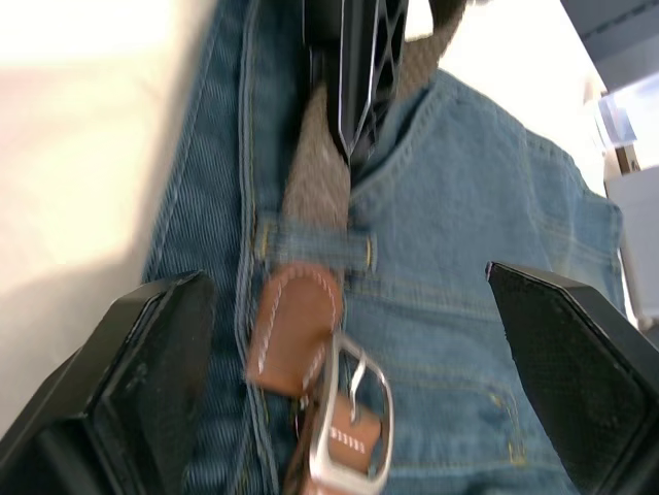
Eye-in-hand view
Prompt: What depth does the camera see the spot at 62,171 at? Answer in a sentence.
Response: The picture puts the spot at 62,171 at a depth of 11 centimeters.

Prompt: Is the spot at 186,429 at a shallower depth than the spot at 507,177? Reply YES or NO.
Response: YES.

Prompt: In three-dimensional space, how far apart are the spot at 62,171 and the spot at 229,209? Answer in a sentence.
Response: The 3D distance between the spot at 62,171 and the spot at 229,209 comes to 4 centimeters.

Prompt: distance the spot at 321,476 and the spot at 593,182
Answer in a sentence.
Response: Between the spot at 321,476 and the spot at 593,182, the distance is 53 centimeters.

